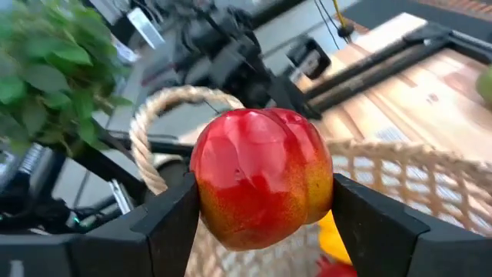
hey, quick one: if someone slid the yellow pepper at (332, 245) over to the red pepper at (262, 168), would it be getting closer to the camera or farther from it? closer
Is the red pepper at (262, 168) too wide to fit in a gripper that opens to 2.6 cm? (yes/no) Yes
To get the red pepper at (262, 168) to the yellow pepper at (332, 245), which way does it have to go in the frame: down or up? down
